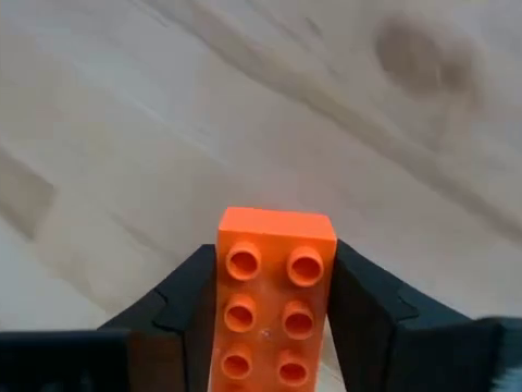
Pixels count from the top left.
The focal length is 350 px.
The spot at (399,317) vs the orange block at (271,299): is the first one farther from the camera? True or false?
false
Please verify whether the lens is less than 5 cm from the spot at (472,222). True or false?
false
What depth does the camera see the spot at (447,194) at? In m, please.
0.125 m
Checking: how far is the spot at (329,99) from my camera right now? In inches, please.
4.8 in
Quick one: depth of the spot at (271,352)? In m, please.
0.099 m
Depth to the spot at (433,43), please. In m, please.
0.115 m
